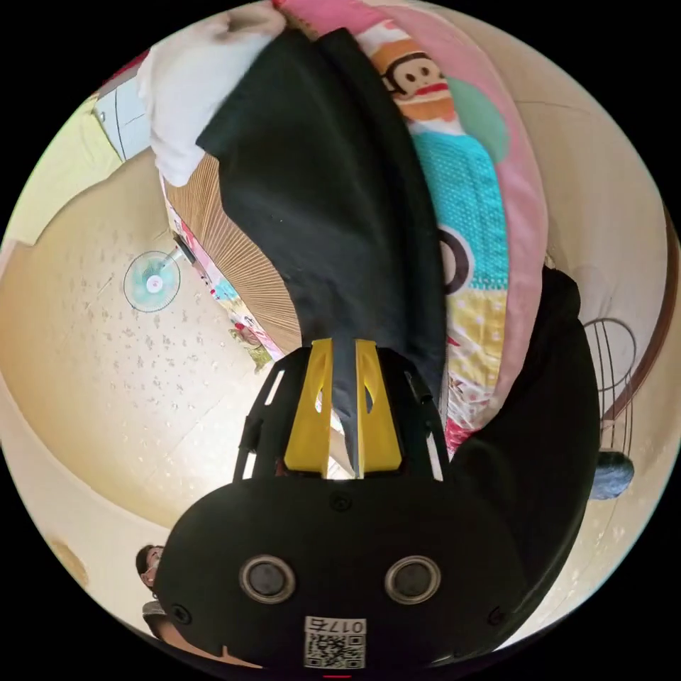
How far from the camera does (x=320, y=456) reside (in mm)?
63

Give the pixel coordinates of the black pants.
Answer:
(334, 198)

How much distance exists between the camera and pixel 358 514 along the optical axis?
41 millimetres

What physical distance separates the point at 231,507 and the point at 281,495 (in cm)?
1.5

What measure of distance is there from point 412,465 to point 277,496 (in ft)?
0.15

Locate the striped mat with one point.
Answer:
(234, 249)

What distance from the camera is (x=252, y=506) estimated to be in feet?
0.14

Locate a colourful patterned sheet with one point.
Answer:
[462, 213]

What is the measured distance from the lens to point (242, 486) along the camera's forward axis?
1.81 inches

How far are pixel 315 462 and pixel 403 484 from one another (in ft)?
0.10

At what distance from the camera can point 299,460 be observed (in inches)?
2.41

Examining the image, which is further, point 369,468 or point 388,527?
point 369,468

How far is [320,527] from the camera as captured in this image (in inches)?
1.50

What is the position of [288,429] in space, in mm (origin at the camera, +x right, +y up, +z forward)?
(-19, -30, 70)

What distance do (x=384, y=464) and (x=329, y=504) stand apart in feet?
0.08

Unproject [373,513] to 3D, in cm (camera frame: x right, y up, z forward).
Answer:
(0.9, -4.2, 4.1)

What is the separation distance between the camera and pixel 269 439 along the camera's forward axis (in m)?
0.07

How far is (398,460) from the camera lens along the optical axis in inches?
2.38
